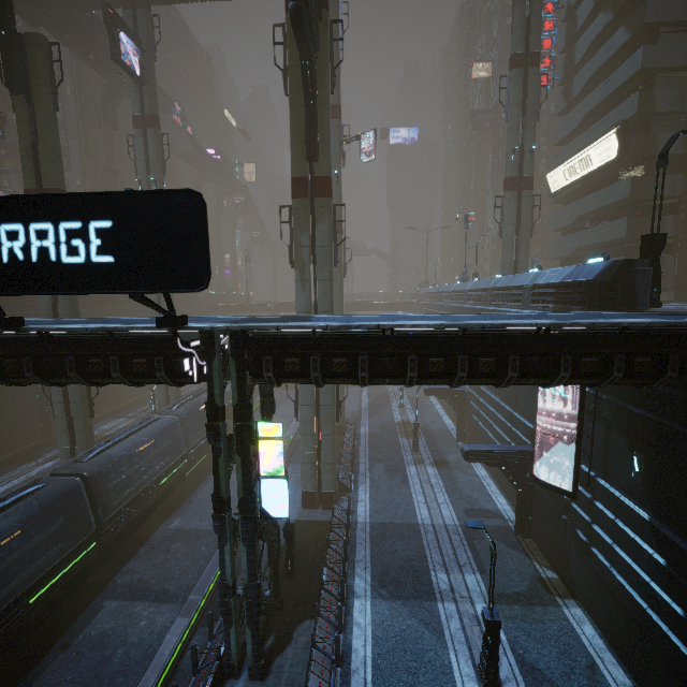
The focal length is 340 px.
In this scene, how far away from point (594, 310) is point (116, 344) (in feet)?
55.5

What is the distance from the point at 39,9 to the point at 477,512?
57286 mm

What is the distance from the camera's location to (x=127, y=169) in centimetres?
6012

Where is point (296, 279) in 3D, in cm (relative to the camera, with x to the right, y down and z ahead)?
(-261, -357, 1919)

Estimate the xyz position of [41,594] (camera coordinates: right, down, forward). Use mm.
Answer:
(-11910, 9879, 13539)

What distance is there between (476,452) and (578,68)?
39.7 m

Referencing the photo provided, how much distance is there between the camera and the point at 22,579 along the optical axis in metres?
13.0

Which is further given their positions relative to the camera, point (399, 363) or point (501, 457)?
point (501, 457)

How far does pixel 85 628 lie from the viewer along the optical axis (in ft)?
48.2

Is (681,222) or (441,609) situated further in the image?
(681,222)

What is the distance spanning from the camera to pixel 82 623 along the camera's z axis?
49.1 feet

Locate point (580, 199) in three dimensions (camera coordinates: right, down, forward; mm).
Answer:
(23902, -14580, 34688)

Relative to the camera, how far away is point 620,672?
460 inches

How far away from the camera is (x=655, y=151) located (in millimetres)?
25938

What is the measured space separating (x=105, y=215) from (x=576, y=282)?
16839mm

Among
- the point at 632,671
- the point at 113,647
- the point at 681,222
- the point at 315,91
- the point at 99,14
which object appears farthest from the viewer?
the point at 99,14

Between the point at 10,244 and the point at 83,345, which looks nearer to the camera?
the point at 10,244

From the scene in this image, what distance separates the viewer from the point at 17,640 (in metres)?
12.8

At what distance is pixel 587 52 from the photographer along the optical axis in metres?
31.6

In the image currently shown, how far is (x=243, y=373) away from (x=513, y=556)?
16354 millimetres

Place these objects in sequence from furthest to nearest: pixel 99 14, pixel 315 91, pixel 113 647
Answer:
pixel 99 14
pixel 315 91
pixel 113 647

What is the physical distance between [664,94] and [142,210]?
3689 cm

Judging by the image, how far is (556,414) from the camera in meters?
16.0
